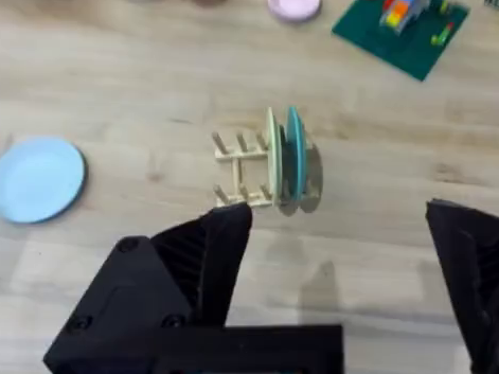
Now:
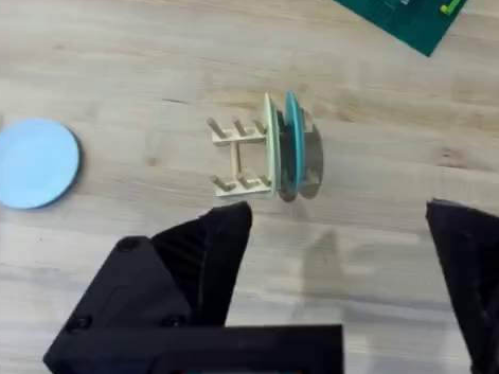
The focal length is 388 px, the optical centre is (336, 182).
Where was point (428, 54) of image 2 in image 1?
[421, 80]
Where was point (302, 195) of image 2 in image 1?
[302, 209]
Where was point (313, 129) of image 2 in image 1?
[312, 147]
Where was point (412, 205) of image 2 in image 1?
[410, 218]
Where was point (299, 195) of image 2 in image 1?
[299, 209]
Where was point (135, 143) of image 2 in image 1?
[139, 160]
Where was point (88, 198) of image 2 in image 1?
[90, 213]
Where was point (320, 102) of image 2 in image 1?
[320, 122]
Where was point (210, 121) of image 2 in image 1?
[214, 134]
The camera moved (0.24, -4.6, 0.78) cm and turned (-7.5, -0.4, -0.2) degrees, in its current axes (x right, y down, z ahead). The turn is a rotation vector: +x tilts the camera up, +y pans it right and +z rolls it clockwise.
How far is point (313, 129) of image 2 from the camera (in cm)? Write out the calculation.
Match in image 1: (312, 147)
Lens distortion: small
Corrected for the turn = (312, 147) rotated by (7.5, 0.4, 0.2) degrees = (314, 95)
Parallax in y = 95 − 129 = -34 px
Pixels from centre = 95 − 182 = -87 px
Depth = (focal length × move down − pixels from centre × move ahead) / parallax = (388 × (-4.6) − (-87) × 0.78) / (-34) = (-1784.8 − (-67.86)) / (-34) = -1716.94 / (-34) = 50.5 cm
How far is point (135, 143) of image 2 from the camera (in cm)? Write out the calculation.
Match in image 1: (139, 160)
Lens distortion: small
Corrected for the turn = (139, 160) rotated by (7.5, 0.4, 0.2) degrees = (139, 108)
Parallax in y = 108 − 143 = -35 px
Pixels from centre = 108 − 182 = -74 px
Depth = (focal length × move down − pixels from centre × move ahead) / parallax = (388 × (-4.6) − (-74) × 0.78) / (-35) = (-1784.8 − (-57.72)) / (-35) = -1727.08 / (-35) = 49.3 cm
